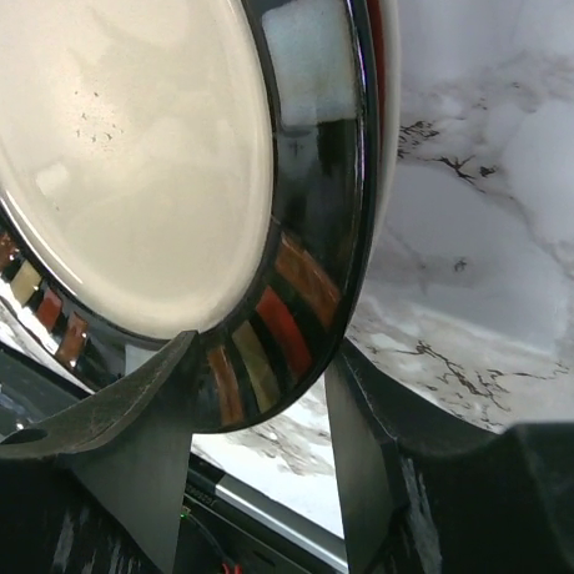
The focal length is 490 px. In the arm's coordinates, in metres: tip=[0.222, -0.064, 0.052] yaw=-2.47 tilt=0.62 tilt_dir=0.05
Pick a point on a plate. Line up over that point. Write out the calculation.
Plate: at (275, 112)
Spot straight below the gripper: (260, 341)
Gap right in the image ≈ 0.007 m
Gap up in the image ≈ 0.068 m
Image right, in the arm's axes = (cos(yaw), sin(yaw)) = (cos(-2.47), sin(-2.47)) = (-0.783, -0.622)
Image up, in the arm's axes = (-sin(yaw), cos(yaw)) = (0.622, -0.783)
Move = gap right × image right + gap up × image up = 0.007 × (-0.783, -0.622) + 0.068 × (0.622, -0.783) = (0.037, -0.058) m
Target = tip + move = (0.222, -0.064) + (0.037, -0.058) = (0.259, -0.122) m
Distance to move = √(0.037² + (-0.058)²) = 0.069 m
Already lined up (within 0.02 m)? 0.069 ≥ 0.02, so no
